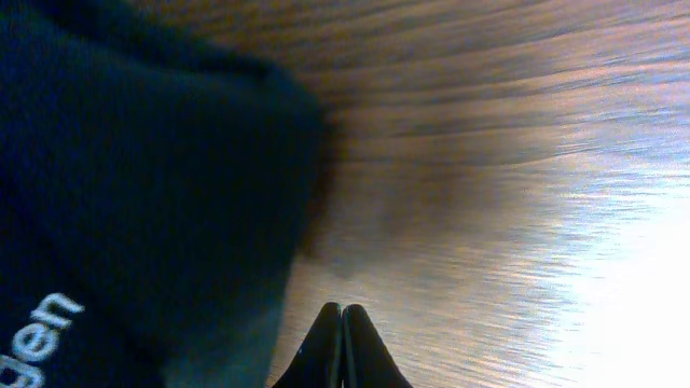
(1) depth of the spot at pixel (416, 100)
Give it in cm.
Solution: 8.5 cm
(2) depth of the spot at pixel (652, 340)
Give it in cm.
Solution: 7.9 cm
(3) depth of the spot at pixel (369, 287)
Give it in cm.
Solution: 11.0 cm
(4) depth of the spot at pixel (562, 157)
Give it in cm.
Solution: 7.6 cm
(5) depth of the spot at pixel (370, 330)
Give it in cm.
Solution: 7.5 cm
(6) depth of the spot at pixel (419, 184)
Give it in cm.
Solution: 9.2 cm
